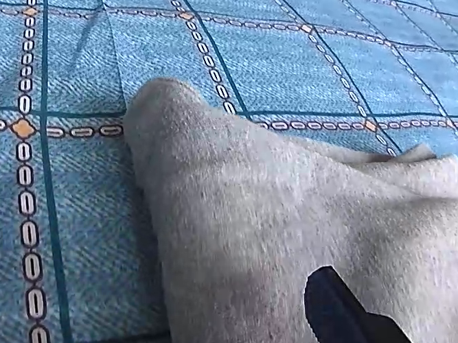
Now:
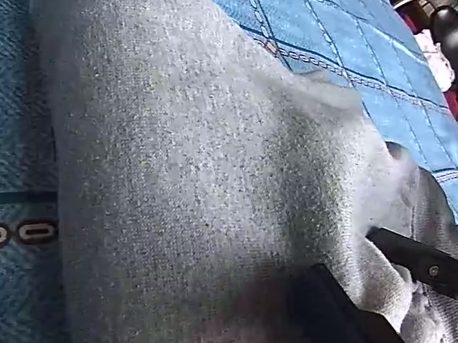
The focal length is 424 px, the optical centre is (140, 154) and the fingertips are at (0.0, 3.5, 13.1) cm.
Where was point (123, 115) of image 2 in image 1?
[208, 278]
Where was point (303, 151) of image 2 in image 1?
[374, 271]
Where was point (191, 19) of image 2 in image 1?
[265, 170]
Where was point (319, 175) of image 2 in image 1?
[390, 289]
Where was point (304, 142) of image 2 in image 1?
[375, 262]
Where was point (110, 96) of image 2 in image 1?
[197, 263]
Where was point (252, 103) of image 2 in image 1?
[324, 238]
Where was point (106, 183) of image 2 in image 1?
[196, 332]
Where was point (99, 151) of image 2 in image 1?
[191, 308]
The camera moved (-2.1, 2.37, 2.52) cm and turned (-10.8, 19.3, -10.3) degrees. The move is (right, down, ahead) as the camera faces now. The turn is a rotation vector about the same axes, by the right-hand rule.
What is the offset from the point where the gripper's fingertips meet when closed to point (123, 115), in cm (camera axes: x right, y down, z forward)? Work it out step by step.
Match in image 1: (208, 278)
Lens distortion: small
With the camera's turn undone = (208, 278) rotated by (10.8, -19.3, 10.3) degrees = (49, 192)
Disparity in y = 192 - 115 = 77 px
Pixels from centre = 192 - 154 = 38 px
Depth = (focal length · move down - pixels from centre · move ahead) / disparity = (424 · 2.37 - 38 · 2.52) / 77 = (1004.88 - 95.76) / 77 = 909.12 / 77 = 11.8 cm
Right of the camera = (x - centre x) · depth / focal length = (123 - 140) · 11.8 / 424 = -0.5 cm
Down from the camera = (y - centre y) · depth / focal length = (115 - 154) · 11.8 / 424 = -1.1 cm
Offset = (right, down, depth) - fingertips = (-0.5, -1.1, 11.8) - (0.0, 3.5, 13.1) = (-0.5, -4.6, -1.3) cm
Between the fingers? no
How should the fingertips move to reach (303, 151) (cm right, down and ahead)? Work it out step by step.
Match in image 1: (374, 271)
Lens distortion: too large to triangulate
Estimated depth ≈ 13.6 cm
Right of the camera ≈ 5.5 cm
Down from the camera ≈ -0.1 cm
Offset = (right, down, depth) - fingertips = (5.5, -0.1, 13.6) - (0.0, 3.5, 13.1) = (5.5, -3.6, 0.5) cm
Between the fingers? no
